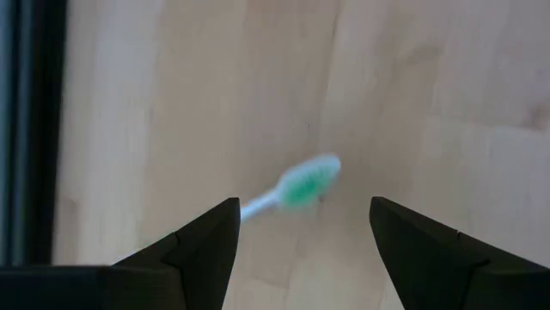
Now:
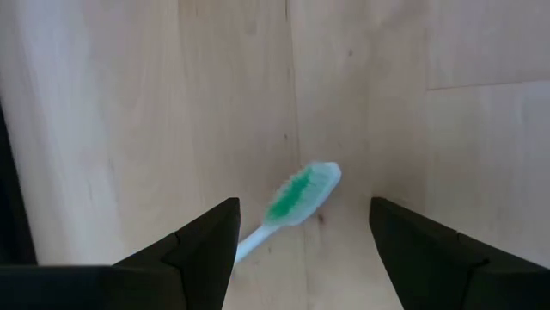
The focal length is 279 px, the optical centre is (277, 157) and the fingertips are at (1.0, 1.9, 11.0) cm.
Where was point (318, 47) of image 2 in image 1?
[350, 68]
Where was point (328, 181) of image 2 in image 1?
[331, 171]
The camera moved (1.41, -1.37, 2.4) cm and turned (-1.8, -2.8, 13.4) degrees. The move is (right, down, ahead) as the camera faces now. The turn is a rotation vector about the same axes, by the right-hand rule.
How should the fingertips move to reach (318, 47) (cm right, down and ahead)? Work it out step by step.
Match in image 1: (350, 68)
Lens distortion: small
Without the rotation = (350, 68) rotated by (1.8, 2.8, -13.4) degrees = (341, 41)
Shift in x = 341 − 318 = 23 px
Pixels from centre = 341 − 277 = 64 px
Depth = (focal length × move right − pixels from centre × move ahead) ÷ shift = (279 × 1.41 − 64 × 2.4) ÷ 23 = (393.39 − 153.6) ÷ 23 = 239.79 ÷ 23 = 10.4 cm
Right of the camera = (x − centre x) × depth ÷ focal length = (318 − 277) × 10.4 ÷ 279 = 1.5 cm
Down from the camera = (y − centre y) × depth ÷ focal length = (47 − 157) × 10.4 ÷ 279 = -4.1 cm
From the fingertips = (right, down, depth) − fingertips = (1.5, -4.1, 10.4) − (1.0, 1.9, 11.0) = (0.5, -6.0, -0.6) cm
Between the fingers? no
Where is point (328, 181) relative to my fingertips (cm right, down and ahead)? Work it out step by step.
Match in image 1: (331, 171)
Lens distortion: small
Without the rotation = (331, 171) rotated by (1.8, 2.8, -13.4) degrees = (346, 148)
Shift in y = 148 − 181 = -33 px
Pixels from centre = 148 − 157 = -9 px
Depth = (focal length × move down − pixels from centre × move ahead) ÷ shift = (279 × (-1.37) − (-9) × 2.4) ÷ (-33) = (-382.23 − (-21.6)) ÷ (-33) = -360.63 ÷ (-33) = 10.9 cm
Right of the camera = (x − centre x) × depth ÷ focal length = (328 − 277) × 10.9 ÷ 279 = 2.0 cm
Down from the camera = (y − centre y) × depth ÷ focal length = (181 − 157) × 10.9 ÷ 279 = 0.9 cm
From the fingertips = (right, down, depth) − fingertips = (2.0, 0.9, 10.9) − (1.0, 1.9, 11.0) = (1.0, -1.0, -0.1) cm
Between the fingers? yes
